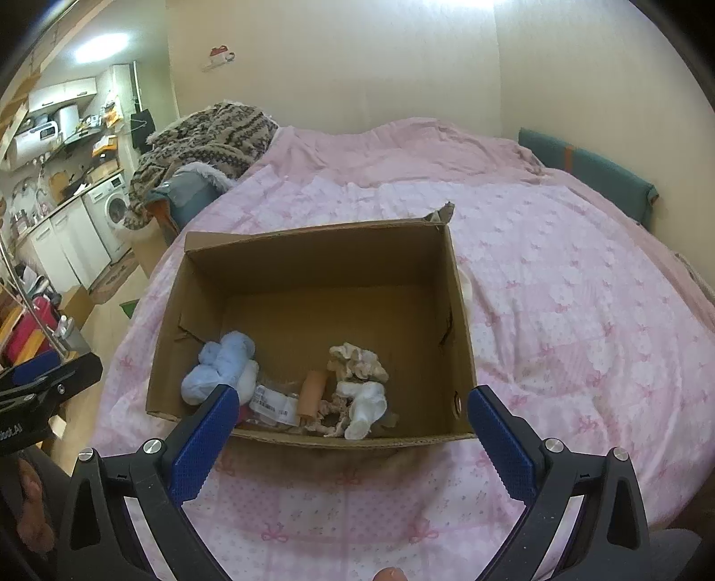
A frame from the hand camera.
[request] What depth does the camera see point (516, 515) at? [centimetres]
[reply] 16.2 centimetres
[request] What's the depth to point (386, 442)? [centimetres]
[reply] 17.2 centimetres
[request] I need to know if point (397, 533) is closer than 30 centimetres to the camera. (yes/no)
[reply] yes
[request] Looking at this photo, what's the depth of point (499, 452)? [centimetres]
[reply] 7.5 centimetres
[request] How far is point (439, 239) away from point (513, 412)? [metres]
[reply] 0.203 metres
